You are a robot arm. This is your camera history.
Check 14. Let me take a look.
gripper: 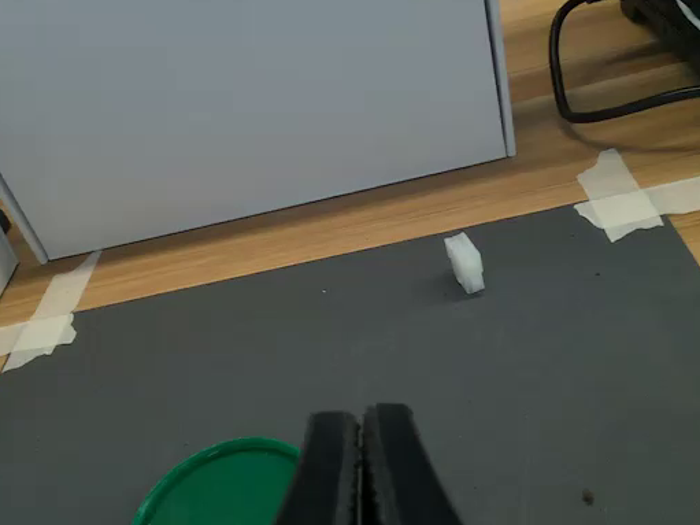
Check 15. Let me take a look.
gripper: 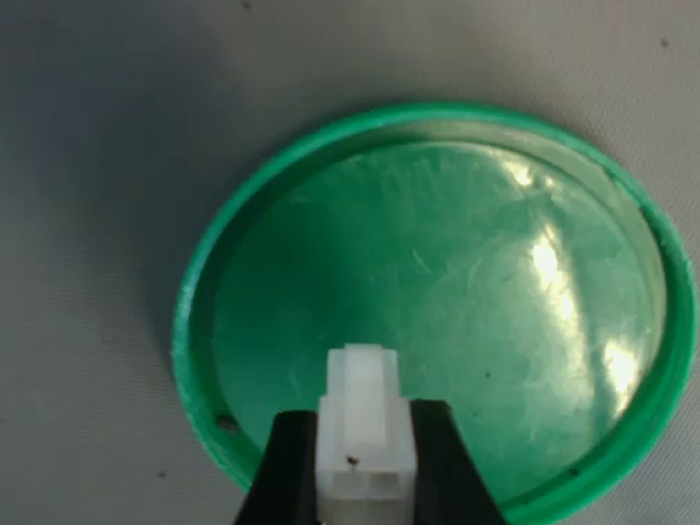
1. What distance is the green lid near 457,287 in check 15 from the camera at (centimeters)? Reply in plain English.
By my estimate, the green lid near 457,287 in check 15 is 14.2 centimetres from the camera.
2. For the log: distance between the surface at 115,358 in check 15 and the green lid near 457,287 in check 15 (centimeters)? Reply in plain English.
The direct distance between the surface at 115,358 in check 15 and the green lid near 457,287 in check 15 works out to 6.2 centimetres.
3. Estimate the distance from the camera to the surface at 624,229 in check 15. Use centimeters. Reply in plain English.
The surface at 624,229 in check 15 lies at roughly 13.9 centimetres from the camera.
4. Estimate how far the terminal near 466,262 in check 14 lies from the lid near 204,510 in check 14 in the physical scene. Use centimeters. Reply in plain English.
The lid near 204,510 in check 14 and the terminal near 466,262 in check 14 sit about 18.3 centimetres from each other.
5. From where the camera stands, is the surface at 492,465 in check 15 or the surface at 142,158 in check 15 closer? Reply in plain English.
Of the surface at 492,465 in check 15 and the surface at 142,158 in check 15, the lower depth value goes to the surface at 142,158 in check 15.
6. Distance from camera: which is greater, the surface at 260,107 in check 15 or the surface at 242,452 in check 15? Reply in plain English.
Between the surface at 242,452 in check 15 and the surface at 260,107 in check 15, the one that lies farther from the camera is the surface at 242,452 in check 15.
